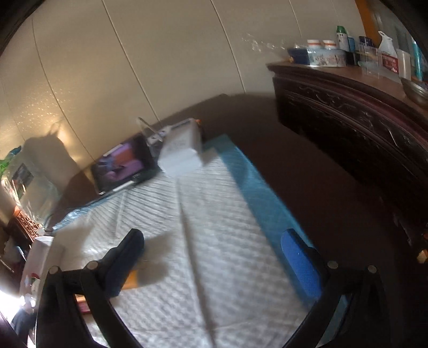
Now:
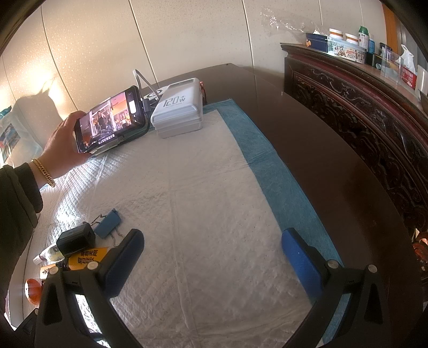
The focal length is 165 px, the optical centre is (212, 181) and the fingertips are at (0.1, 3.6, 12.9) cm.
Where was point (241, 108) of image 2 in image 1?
[234, 143]
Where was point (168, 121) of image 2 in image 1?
[173, 164]
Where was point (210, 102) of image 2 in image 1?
[207, 139]
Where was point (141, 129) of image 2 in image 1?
[150, 171]
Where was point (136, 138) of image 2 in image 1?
[147, 179]
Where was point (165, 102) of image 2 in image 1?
[168, 146]
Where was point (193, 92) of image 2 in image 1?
[191, 135]
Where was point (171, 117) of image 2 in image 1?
[175, 160]
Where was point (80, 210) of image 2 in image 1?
[106, 243]
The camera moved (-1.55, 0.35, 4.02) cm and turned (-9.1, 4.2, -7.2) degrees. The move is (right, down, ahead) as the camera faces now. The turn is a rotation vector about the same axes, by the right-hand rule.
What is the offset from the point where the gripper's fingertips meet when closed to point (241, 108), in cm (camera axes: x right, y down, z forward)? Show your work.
Same point in image 1: (234, 143)
Lens distortion: too large to triangulate
Depth by eye ≈ 23.9 cm
Right of the camera ≈ 4.6 cm
Down from the camera ≈ -11.5 cm
Offset = (right, down, depth) - fingertips = (4.6, -11.5, 23.9) - (0.1, 3.6, 12.9) = (4.5, -15.1, 11.0) cm
Between the fingers? no
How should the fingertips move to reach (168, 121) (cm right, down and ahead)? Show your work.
Same point in image 1: (173, 164)
Lens distortion: small
With the camera's turn undone = (173, 164) rotated by (9.1, -4.2, 7.2) degrees = (163, 130)
Parallax in y = 130 - 121 = 9 px, too small to triangulate
Depth by eye ≈ 20.7 cm
Right of the camera ≈ -6.0 cm
Down from the camera ≈ -8.1 cm
Offset = (right, down, depth) - fingertips = (-6.0, -8.1, 20.7) - (0.1, 3.6, 12.9) = (-6.1, -11.7, 7.8) cm
Between the fingers? no
